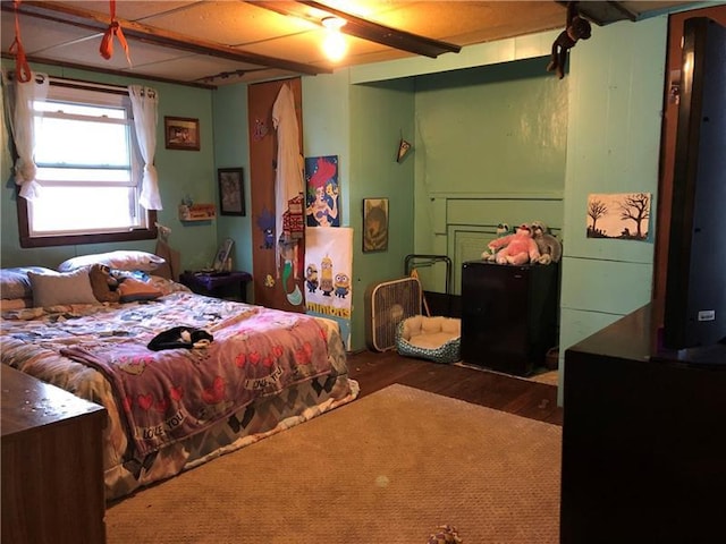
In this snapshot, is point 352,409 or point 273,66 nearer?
point 352,409

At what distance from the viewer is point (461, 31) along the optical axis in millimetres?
3418

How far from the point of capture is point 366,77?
4.39 meters

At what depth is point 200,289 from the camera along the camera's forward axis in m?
5.15

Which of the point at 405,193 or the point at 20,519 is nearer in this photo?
the point at 20,519

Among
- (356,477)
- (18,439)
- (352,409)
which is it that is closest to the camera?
(18,439)

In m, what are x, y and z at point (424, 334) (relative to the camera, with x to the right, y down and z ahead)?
(0.51, 0.52, 4.84)

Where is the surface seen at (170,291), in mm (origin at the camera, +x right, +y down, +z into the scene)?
(-1429, 148, 4395)

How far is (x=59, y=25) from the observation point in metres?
3.32

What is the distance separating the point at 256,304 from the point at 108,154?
1739mm

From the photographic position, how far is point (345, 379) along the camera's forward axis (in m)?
3.63

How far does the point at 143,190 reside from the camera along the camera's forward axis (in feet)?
15.9

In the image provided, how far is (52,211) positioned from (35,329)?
1498 millimetres

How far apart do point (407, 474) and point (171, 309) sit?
1983mm

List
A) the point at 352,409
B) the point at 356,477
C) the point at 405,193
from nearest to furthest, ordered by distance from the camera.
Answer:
1. the point at 356,477
2. the point at 352,409
3. the point at 405,193

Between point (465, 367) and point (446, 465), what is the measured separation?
1.57 meters

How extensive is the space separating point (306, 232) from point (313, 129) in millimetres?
827

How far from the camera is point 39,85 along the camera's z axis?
13.6 feet

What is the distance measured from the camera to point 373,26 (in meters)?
3.13

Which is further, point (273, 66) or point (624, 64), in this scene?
point (273, 66)

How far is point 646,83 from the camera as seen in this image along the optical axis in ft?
10.2

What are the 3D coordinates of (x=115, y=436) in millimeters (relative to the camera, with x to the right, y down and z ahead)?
(-1054, 702, 2516)

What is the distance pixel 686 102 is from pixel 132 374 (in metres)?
2.37
